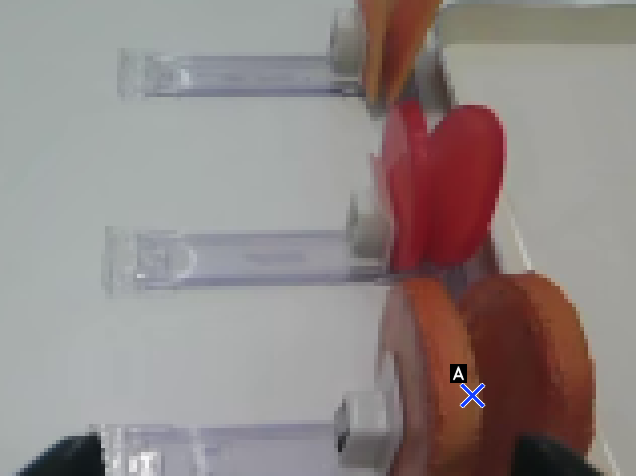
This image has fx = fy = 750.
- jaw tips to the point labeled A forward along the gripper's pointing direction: 11.7 centimeters
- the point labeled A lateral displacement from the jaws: 5.7 centimeters right
